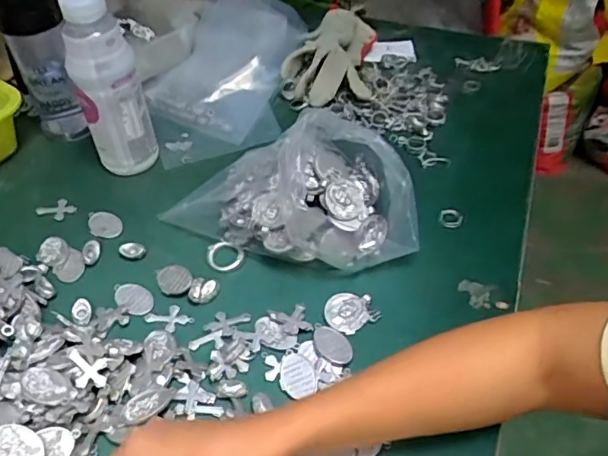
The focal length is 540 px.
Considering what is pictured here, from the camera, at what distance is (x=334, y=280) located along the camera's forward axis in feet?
1.742

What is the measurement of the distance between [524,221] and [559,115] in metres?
1.217

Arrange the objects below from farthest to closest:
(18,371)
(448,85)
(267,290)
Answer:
(448,85) → (267,290) → (18,371)

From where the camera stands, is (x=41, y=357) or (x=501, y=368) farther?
(x=41, y=357)

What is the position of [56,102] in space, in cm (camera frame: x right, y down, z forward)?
(-28.9, -14.6, 62.8)

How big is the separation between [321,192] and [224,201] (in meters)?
0.102

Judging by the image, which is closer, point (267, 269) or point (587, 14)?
point (267, 269)

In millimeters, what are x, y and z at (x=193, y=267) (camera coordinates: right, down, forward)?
(-111, 39, 534)

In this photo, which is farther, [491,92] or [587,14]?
[587,14]

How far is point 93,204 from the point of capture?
1.922ft

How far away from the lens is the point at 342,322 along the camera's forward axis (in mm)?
487

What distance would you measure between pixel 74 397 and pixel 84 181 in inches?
11.25

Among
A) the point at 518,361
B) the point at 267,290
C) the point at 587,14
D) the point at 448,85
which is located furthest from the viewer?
the point at 587,14

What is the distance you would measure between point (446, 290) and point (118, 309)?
318 mm

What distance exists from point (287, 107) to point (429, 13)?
4.068 ft

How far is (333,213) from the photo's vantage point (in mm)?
517

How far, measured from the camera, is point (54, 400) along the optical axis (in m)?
0.397

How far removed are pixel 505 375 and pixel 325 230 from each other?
0.212 meters

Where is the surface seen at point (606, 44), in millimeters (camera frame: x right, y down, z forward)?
(849, -514, 1595)

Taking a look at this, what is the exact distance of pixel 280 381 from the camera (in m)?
0.447

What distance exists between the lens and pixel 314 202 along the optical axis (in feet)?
1.777

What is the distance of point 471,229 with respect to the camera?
0.572 m

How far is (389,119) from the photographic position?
69.2 cm
